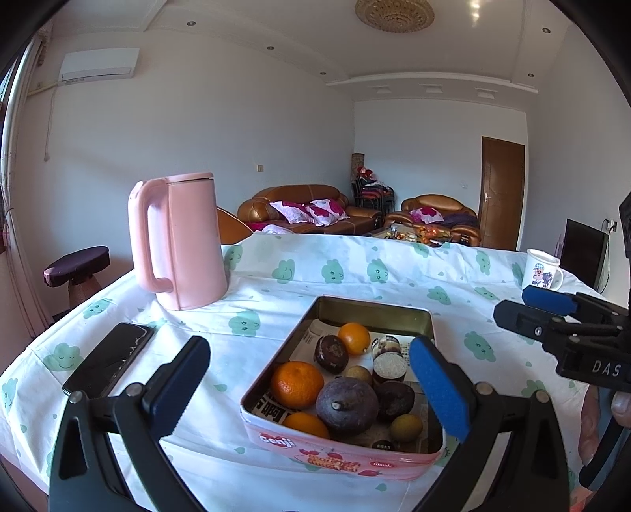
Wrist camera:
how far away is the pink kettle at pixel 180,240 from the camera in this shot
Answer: roughly 32.3 cm
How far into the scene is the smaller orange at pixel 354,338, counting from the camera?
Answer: roughly 25.7 cm
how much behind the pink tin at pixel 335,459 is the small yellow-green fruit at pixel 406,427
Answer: roughly 2.3 cm
